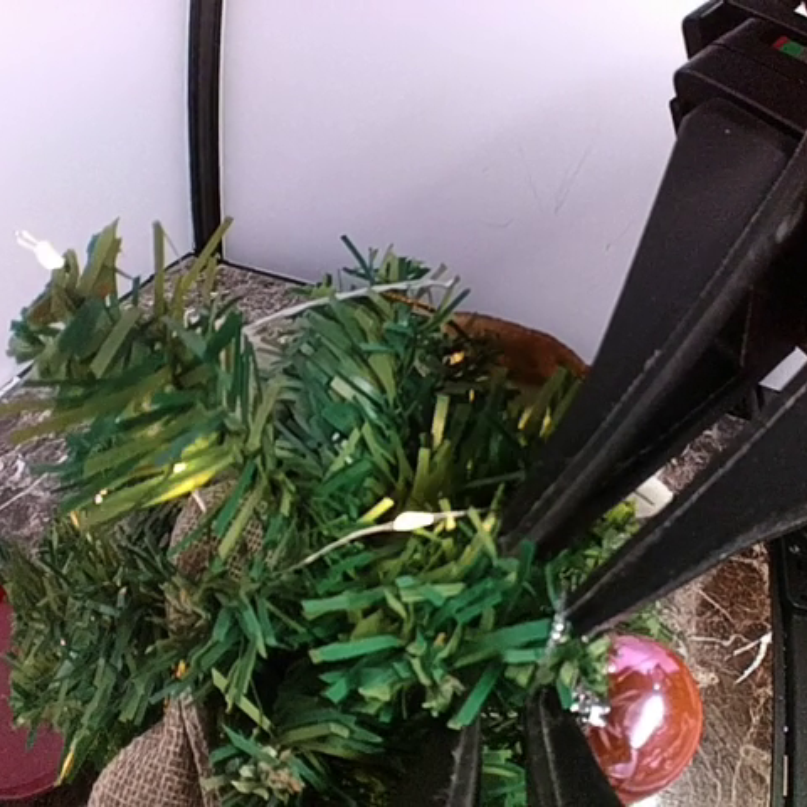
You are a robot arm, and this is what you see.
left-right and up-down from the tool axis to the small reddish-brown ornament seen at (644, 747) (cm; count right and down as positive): (+3.4, +3.4)
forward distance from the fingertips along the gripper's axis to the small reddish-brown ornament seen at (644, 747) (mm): 11
